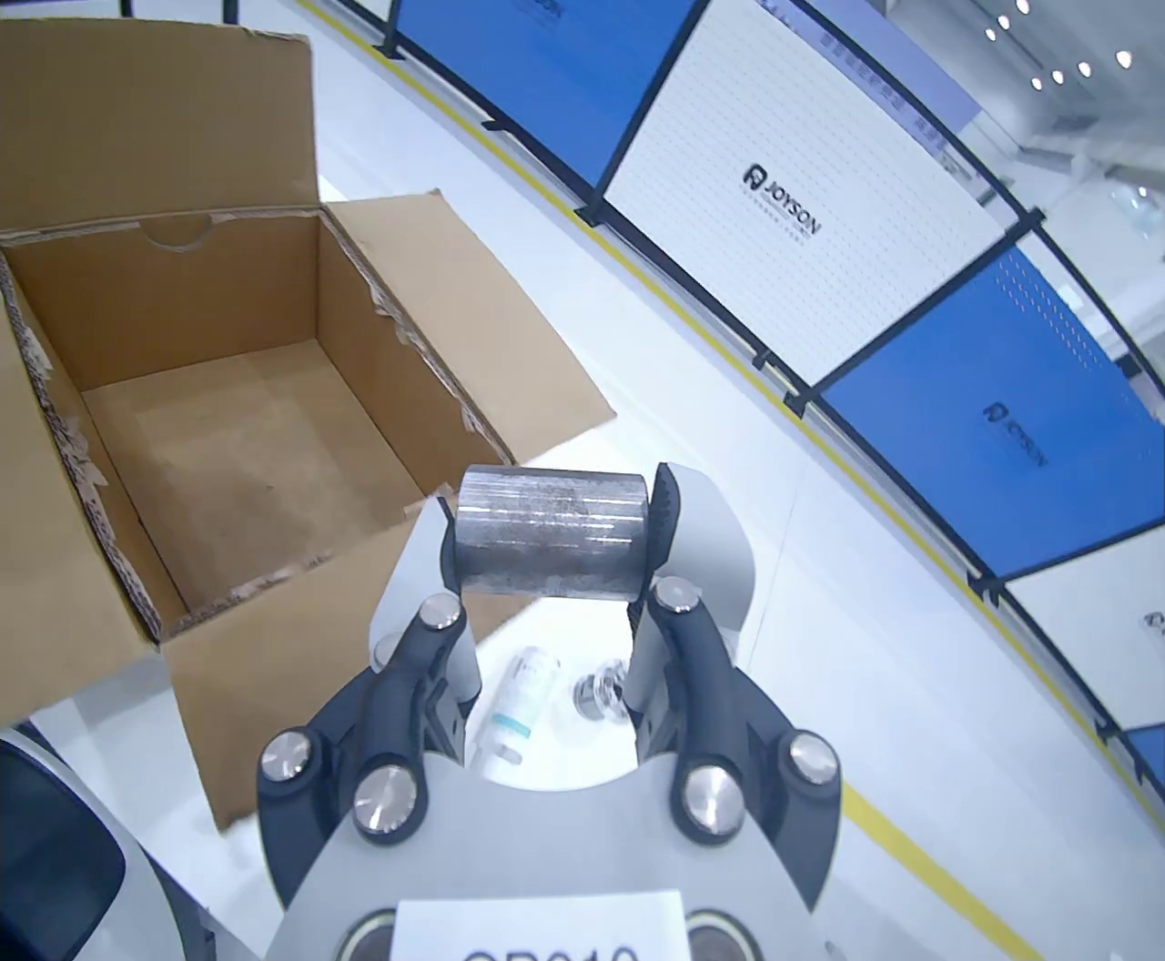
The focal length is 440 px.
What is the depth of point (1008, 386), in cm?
184.3
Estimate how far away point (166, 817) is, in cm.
26.9
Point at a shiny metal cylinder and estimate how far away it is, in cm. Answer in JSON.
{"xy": [531, 531], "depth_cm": 11.1}
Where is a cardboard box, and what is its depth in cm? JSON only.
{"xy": [237, 371], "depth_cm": 42.4}
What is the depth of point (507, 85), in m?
2.158
